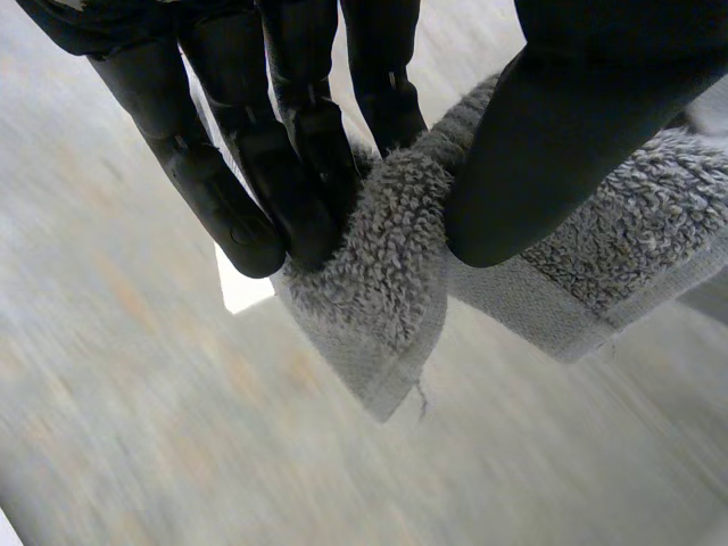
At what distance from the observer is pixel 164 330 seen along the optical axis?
18.85 inches

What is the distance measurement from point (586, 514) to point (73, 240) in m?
0.620

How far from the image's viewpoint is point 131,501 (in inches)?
17.65

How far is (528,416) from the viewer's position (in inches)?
18.00

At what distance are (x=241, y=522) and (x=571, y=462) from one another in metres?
0.336

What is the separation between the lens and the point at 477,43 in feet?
1.756

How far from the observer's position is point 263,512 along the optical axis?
0.440 meters

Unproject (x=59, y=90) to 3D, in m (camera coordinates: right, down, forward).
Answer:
(-0.373, -0.228, 0.541)

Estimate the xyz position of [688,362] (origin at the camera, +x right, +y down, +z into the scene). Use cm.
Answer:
(33.9, 9.0, 46.4)

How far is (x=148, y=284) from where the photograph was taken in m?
0.489

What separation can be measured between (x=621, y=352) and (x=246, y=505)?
0.418 metres

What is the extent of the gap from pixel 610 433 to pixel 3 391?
0.637 m

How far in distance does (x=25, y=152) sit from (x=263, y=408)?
0.417 metres

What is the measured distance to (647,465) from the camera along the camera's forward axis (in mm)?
443

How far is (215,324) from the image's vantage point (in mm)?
479

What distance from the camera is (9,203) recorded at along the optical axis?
0.513 meters

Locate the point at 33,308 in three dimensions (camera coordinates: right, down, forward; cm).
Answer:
(-36.6, 3.5, 48.9)

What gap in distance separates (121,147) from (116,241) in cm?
11.6
